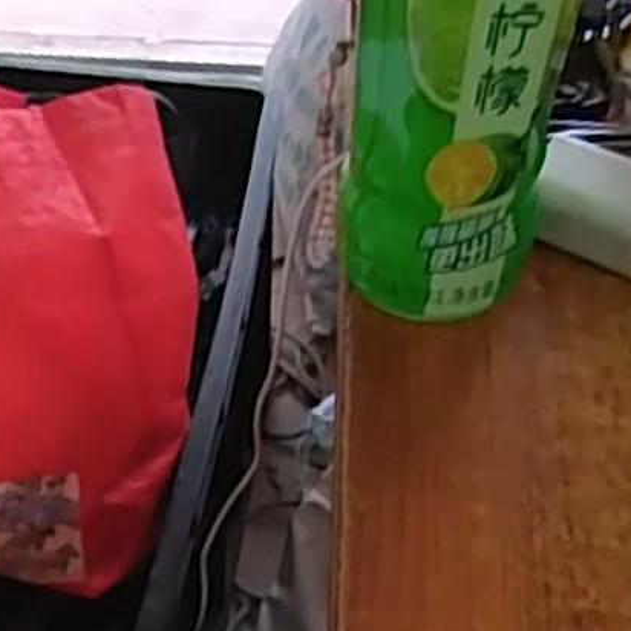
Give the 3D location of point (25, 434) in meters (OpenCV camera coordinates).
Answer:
(-0.163, 0.067, 0.628)

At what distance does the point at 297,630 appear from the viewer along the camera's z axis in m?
0.80

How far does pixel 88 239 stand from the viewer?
64.0cm

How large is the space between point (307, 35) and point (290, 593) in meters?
0.63

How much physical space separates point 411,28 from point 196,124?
27.38 inches

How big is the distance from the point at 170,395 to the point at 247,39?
101.6cm

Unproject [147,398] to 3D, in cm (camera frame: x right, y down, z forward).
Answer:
(-9.9, 5.0, 66.5)

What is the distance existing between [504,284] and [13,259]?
1.068ft

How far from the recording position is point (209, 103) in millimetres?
984

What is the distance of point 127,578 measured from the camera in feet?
2.28

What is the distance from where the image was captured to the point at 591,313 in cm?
38.4

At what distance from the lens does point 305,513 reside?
80.7cm

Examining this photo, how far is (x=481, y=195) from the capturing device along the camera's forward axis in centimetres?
34.1

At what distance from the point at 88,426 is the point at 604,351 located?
0.35m

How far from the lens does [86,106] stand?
0.68 m

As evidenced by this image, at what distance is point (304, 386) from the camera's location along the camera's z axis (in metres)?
1.16

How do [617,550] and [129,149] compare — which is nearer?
[617,550]

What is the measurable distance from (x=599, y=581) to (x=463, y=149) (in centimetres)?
12.8

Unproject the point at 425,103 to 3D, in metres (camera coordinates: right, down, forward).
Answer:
(0.030, -0.058, 0.324)
